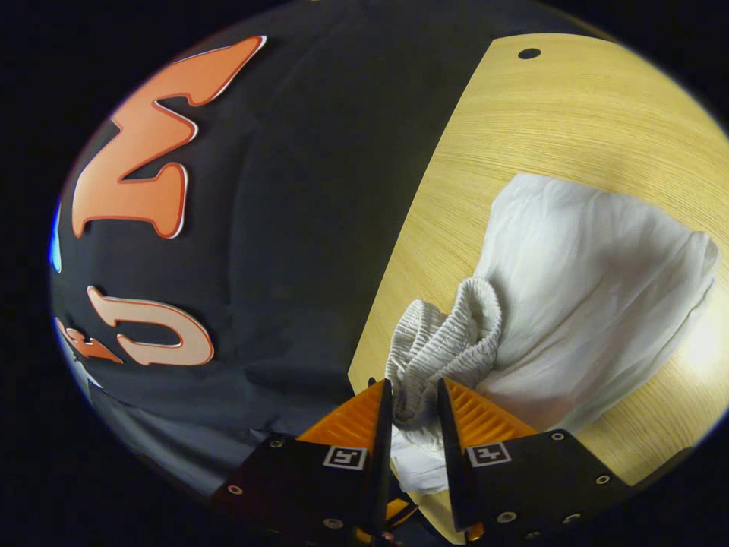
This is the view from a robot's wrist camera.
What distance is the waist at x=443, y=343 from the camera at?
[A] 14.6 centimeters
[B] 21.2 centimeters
[A] 14.6 centimeters
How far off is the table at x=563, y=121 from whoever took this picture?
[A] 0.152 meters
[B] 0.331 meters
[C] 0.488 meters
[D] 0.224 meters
[A] 0.152 meters
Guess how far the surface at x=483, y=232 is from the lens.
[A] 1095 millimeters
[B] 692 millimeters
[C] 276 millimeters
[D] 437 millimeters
[C] 276 millimeters
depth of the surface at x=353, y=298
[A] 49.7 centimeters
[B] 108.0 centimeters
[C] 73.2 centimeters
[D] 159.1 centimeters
[A] 49.7 centimeters
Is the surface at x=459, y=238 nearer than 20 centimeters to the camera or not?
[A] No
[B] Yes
[A] No
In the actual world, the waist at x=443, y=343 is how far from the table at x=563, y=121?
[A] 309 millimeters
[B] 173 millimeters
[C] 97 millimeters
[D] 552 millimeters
[A] 309 millimeters
